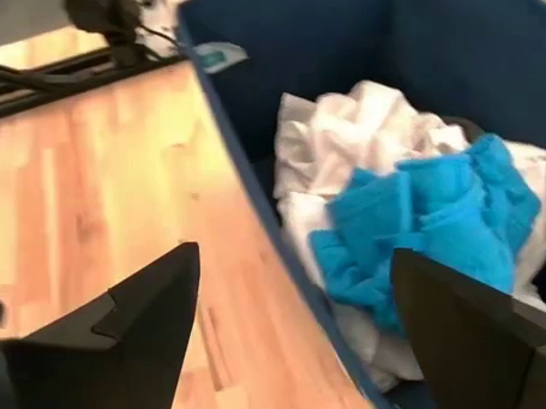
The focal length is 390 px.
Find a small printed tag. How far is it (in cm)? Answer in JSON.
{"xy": [220, 54], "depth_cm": 41.1}
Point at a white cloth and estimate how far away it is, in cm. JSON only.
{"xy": [361, 128], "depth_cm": 40.7}
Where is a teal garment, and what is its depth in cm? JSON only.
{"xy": [453, 209], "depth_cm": 25.0}
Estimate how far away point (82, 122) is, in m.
0.648
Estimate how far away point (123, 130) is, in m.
0.631
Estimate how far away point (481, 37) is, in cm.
37.6
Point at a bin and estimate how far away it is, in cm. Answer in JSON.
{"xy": [492, 61], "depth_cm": 37.7}
